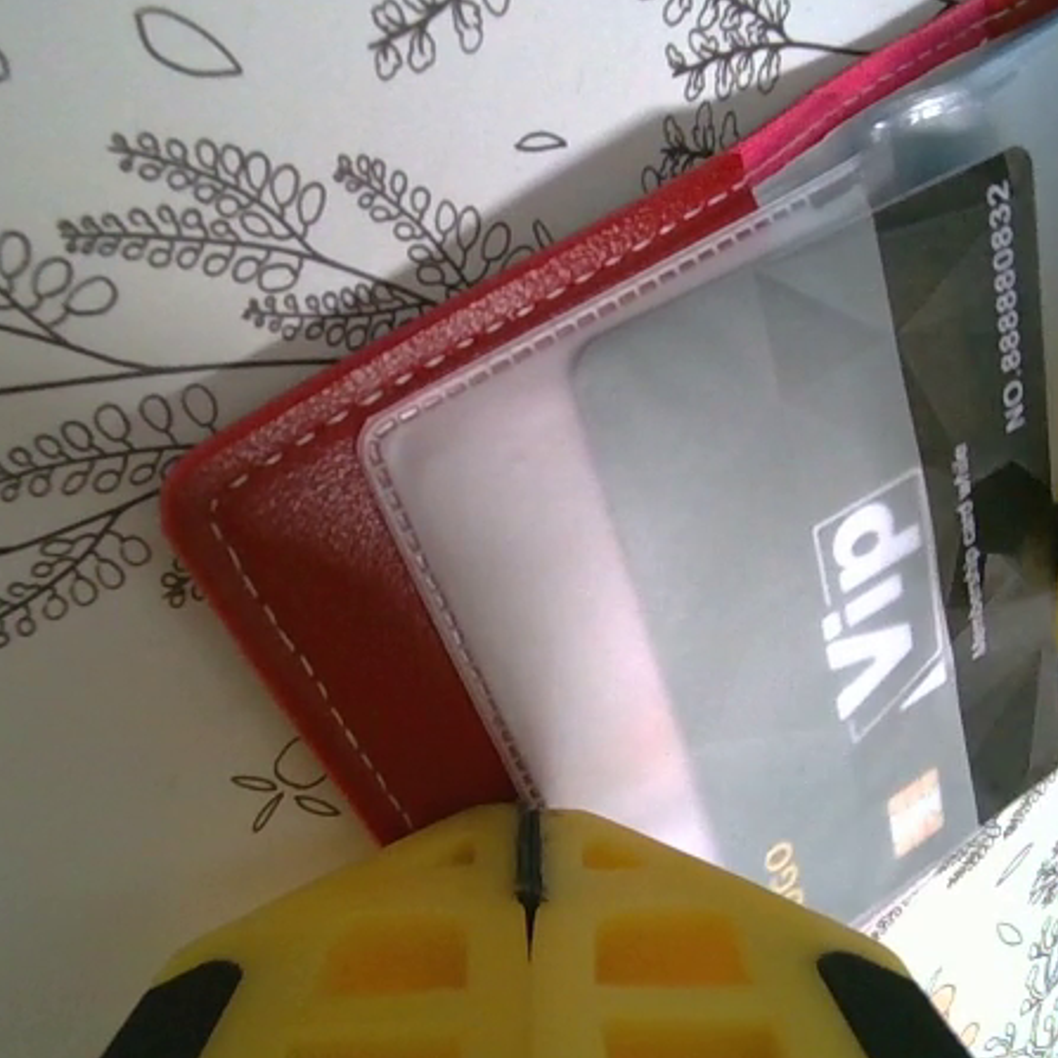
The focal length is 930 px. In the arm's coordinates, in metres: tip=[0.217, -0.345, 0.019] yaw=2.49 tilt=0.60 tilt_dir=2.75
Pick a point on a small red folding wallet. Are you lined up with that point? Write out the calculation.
Small red folding wallet: pixel (531, 552)
Spot straight below the gripper: (500, 829)
Error right in the picture ≈ 0.000 m
Error up in the picture ≈ 0.034 m
Picture right, in the arm's axes = (cos(yaw), sin(yaw)) = (cos(2.49), sin(2.49)) = (-0.795, 0.606)
Picture up, in the arm's axes = (-sin(yaw), cos(yaw)) = (-0.606, -0.795)
Move = error right × picture right + error up × picture up = 0.000 × (-0.795, 0.606) + 0.034 × (-0.606, -0.795) = (-0.021, -0.027) m
Target = tip + move = (0.217, -0.345) + (-0.021, -0.027) = (0.196, -0.372) m
Length of the move = √((-0.021)² + (-0.027)²) = 0.034 m
Lined up (within 0.02 m)? 0.034 ≥ 0.02, so no
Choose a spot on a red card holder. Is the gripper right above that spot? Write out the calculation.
Red card holder: pixel (278, 526)
Spot straight below the gripper: (500, 829)
Error right in the picture ≈ -0.022 m
Error up in the picture ≈ 0.039 m
Picture right, in the arm's axes = (cos(yaw), sin(yaw)) = (cos(2.49), sin(2.49)) = (-0.795, 0.606)
Picture up, in the arm's axes = (-sin(yaw), cos(yaw)) = (-0.606, -0.795)
Move = error right × picture right + error up × picture up = -0.022 × (-0.795, 0.606) + 0.039 × (-0.606, -0.795) = (-0.006, -0.044) m
Target = tip + move = (0.217, -0.345) + (-0.006, -0.044) = (0.211, -0.389) m
Length of the move = √((-0.006)² + (-0.044)²) = 0.044 m
Lined up (within 0.02 m)? 0.044 ≥ 0.02, so no
